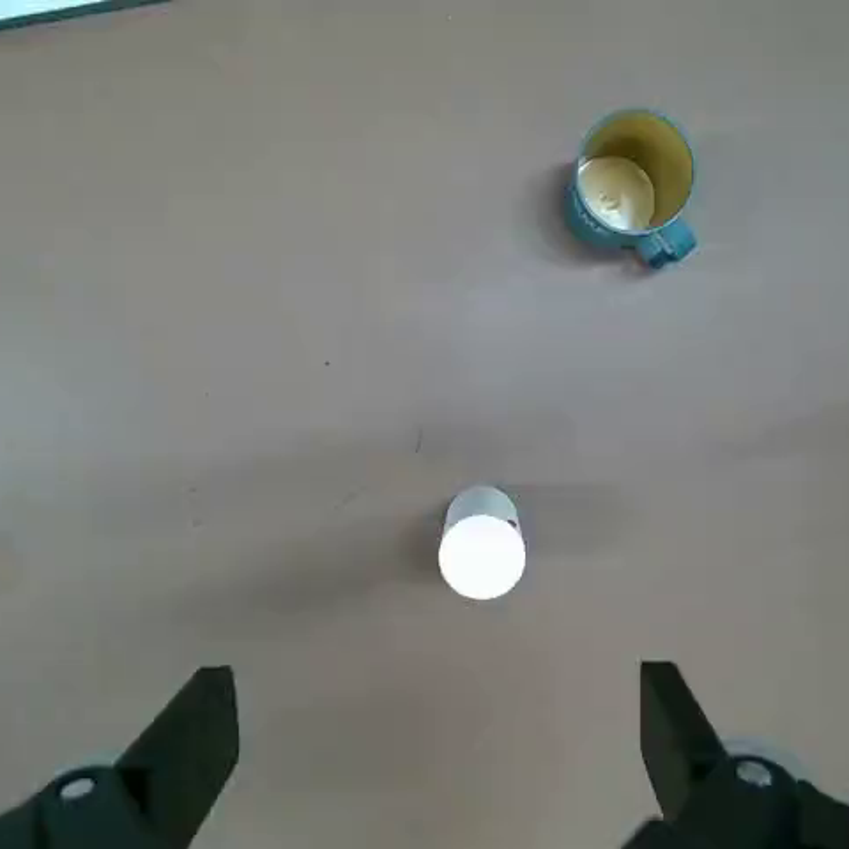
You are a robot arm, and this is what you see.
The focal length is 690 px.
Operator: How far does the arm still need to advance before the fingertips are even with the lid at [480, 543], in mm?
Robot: around 279 mm
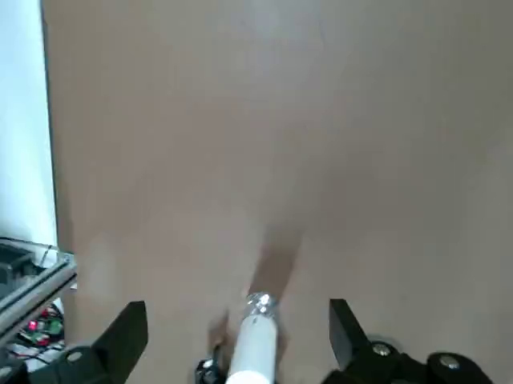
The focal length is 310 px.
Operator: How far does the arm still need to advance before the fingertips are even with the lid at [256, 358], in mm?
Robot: around 237 mm
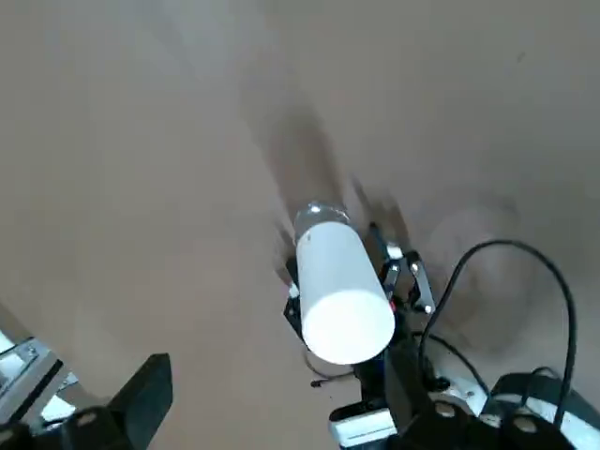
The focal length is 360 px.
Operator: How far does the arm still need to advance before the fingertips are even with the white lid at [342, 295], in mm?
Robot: around 67 mm
